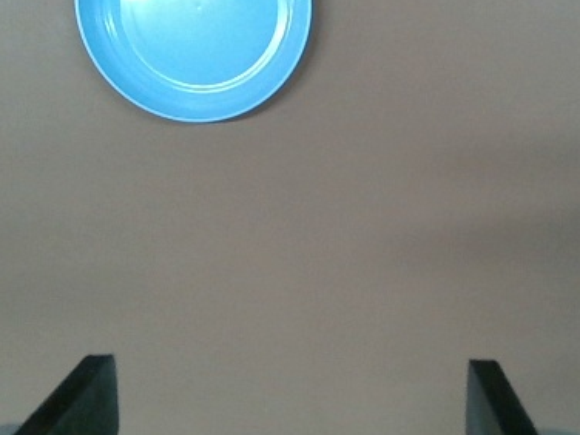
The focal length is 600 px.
Q1. Move the jaws to point at the blue plate seen at (195, 0): how far each way? Round it. Say it as you would aloud.
A1. Eleven centimetres to the left, then fifteen centimetres up.

Q2. How far forward until the jaws are level with the blue plate seen at (195, 0)? Round it. Say it as you would aloud.
A2. Thirty-seven centimetres.

